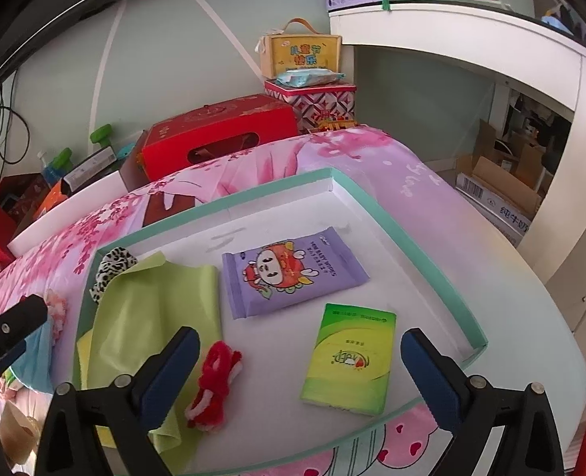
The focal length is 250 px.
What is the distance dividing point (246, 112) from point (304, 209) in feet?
1.140

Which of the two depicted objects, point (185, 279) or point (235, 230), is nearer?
point (185, 279)

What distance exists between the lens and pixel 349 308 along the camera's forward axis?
0.478 ft

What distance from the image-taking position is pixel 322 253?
195 millimetres

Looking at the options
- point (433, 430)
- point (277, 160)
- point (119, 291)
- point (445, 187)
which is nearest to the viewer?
point (433, 430)

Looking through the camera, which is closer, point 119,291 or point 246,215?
point 119,291

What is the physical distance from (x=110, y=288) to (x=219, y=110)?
50.2cm

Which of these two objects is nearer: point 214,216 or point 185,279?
point 185,279

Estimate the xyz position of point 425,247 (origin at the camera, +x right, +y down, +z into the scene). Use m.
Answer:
(0.125, 0.007, 0.209)

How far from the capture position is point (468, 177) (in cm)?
38.8

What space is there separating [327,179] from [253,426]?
0.802 ft

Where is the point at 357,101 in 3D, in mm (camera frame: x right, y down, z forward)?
(227, -500, 776)

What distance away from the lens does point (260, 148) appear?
1.288 ft

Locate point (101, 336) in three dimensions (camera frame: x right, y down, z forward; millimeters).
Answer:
(-146, 71, 134)

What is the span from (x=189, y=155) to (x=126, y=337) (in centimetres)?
40.1

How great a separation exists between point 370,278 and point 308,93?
50.4 cm

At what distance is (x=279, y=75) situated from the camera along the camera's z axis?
1.724ft

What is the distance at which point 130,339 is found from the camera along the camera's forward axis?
0.440 feet

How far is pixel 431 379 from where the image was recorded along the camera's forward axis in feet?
0.223

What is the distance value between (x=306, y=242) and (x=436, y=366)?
14.8 centimetres

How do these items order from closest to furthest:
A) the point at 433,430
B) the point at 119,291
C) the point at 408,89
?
the point at 433,430
the point at 119,291
the point at 408,89

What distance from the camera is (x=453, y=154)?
1122 mm

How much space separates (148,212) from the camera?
302 mm
